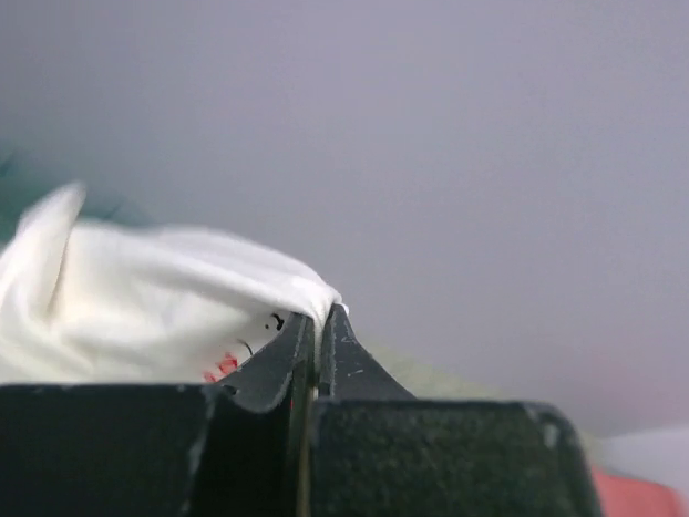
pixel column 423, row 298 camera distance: 571 millimetres
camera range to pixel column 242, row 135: 400 millimetres
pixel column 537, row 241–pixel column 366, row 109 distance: 236 millimetres
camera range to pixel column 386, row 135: 379 millimetres
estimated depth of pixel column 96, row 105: 395 millimetres
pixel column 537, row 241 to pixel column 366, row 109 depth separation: 97 millimetres
